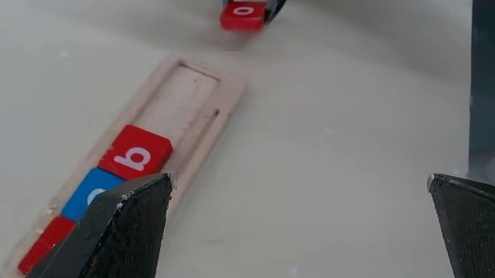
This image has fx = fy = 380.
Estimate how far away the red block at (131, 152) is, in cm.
21.1
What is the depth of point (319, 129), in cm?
23.8
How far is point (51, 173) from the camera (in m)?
0.20
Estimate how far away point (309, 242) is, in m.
0.20
